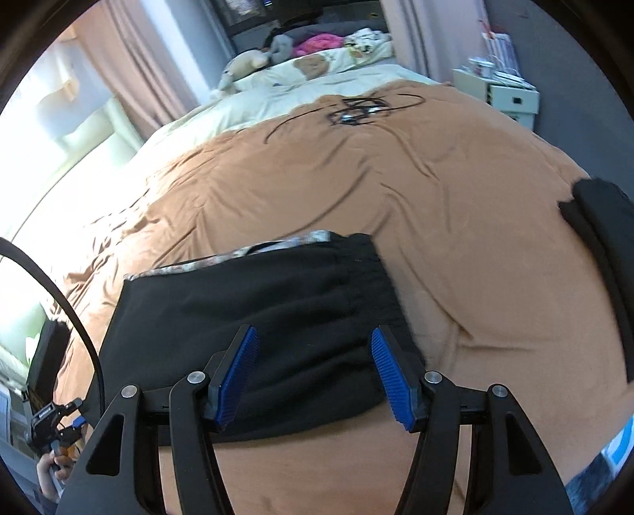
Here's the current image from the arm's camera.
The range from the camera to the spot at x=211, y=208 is 54.4 cm.
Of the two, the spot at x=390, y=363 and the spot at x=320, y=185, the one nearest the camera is the spot at x=390, y=363.
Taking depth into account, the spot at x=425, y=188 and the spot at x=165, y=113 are 139.0 cm apart.
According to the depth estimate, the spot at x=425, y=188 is 37.5 cm from the camera.
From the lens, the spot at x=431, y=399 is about 6.5 cm away.
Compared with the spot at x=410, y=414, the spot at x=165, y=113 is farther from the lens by 96.1 cm.
